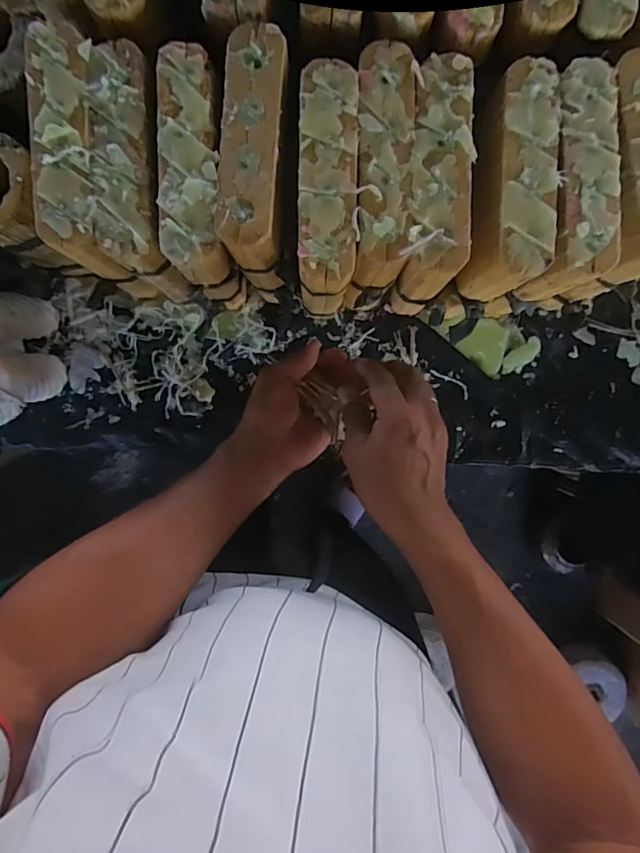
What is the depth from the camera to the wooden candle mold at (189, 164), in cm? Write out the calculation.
Edges: (175, 42), (197, 286)
Real span across the view ≈ 20.1 cm
Span in the image = √((197 - 175)² + (286 - 42)²) = 245 px
Focal length ≈ 480 px
Distance = focal length · real span / span in the image = 480 · 20.1 / 245 = 39.4 cm
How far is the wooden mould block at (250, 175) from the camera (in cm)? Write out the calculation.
Edges: (259, 23), (254, 287)
Real span across the view ≈ 21.8 cm
Span in the image = √((259 - 254)² + (287 - 23)²) = 264 px
Distance = focal length · real span / span in the image = 480 · 21.8 / 264 = 39.6 cm
